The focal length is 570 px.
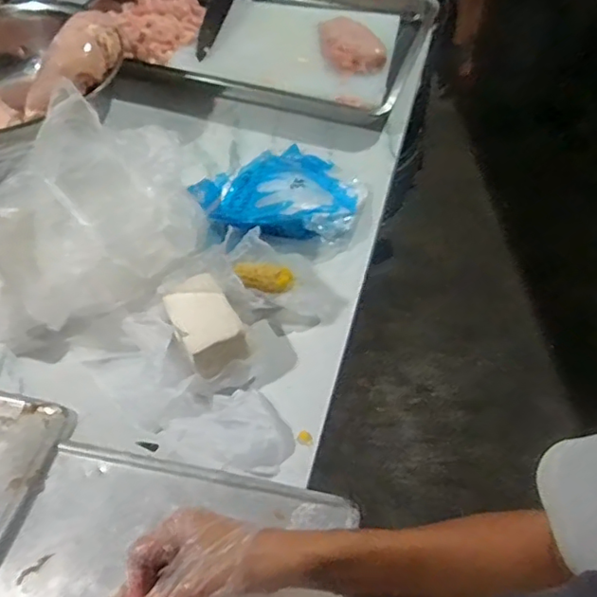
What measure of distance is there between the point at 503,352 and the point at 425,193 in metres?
0.566

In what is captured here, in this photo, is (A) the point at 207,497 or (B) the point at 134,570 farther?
(A) the point at 207,497

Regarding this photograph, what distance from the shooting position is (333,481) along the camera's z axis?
1265mm

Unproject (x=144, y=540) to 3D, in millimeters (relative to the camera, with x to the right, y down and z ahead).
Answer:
(-109, 172, 402)

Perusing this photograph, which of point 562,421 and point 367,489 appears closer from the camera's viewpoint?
point 367,489

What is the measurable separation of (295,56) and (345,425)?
0.793 metres

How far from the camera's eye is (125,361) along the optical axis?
59.2 cm

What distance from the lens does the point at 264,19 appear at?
1.047 metres

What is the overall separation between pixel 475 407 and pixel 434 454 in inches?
7.02

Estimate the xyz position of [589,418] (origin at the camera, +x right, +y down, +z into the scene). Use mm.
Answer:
(737, 303, 1433)

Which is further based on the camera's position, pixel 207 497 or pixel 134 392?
pixel 134 392

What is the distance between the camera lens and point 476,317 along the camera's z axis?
1.656 meters

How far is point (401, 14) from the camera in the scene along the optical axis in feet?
3.489

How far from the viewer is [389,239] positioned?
5.484 feet

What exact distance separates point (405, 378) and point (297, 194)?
30.92 inches

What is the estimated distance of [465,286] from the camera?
5.723ft

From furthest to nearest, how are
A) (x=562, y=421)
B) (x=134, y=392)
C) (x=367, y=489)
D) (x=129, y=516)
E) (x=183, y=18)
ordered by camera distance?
(x=562, y=421) > (x=367, y=489) > (x=183, y=18) > (x=134, y=392) > (x=129, y=516)

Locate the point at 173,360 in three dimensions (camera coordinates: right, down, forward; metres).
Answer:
(-0.128, 0.064, 0.582)

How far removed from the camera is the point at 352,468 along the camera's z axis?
1280 millimetres

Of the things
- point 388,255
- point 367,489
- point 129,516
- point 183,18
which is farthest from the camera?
point 388,255

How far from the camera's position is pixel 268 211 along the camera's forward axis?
27.86 inches

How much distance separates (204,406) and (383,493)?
32.18 inches

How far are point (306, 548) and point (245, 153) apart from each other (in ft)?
1.888
